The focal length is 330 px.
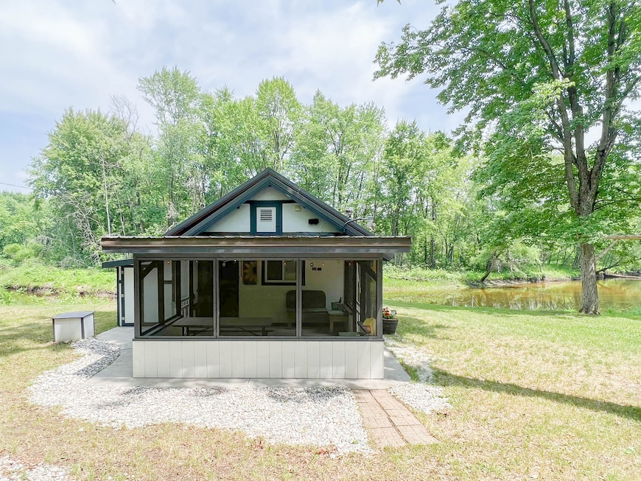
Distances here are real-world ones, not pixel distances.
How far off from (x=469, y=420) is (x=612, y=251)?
13.3 m

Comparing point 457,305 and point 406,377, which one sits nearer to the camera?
point 406,377

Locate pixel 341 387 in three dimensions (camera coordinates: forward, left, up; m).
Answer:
(5.43, -0.31, -2.45)

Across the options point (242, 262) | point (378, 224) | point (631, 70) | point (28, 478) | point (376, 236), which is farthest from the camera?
point (378, 224)

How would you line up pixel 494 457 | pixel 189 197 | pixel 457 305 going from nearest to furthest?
pixel 494 457, pixel 457 305, pixel 189 197

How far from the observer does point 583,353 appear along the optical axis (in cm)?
776

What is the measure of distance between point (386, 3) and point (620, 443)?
197 inches

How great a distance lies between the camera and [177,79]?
22.6 m

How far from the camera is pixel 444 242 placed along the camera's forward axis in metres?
37.2

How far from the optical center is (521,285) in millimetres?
29401

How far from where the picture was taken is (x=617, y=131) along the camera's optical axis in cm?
1352

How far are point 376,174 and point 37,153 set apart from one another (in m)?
27.9

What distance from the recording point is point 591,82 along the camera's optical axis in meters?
14.2

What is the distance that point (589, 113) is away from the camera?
45.6 ft

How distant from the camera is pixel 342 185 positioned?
2732 cm

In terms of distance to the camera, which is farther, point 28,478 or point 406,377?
point 406,377

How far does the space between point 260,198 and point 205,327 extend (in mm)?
3547

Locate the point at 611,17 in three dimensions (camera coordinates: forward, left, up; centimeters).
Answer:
(1354, -1021, 787)

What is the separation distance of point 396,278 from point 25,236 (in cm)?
4675

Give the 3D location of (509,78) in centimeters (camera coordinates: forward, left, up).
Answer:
(1426, -720, 624)

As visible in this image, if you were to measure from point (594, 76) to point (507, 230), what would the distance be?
6359mm

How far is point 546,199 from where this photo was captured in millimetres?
14973
